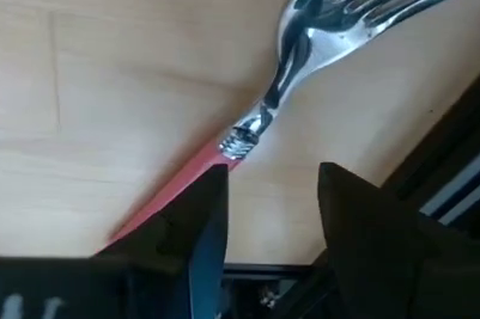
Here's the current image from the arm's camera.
In which direction and by how much should the end effector translate sideways to align with the fork at 328,50?
Answer:
Right 1.3 cm.
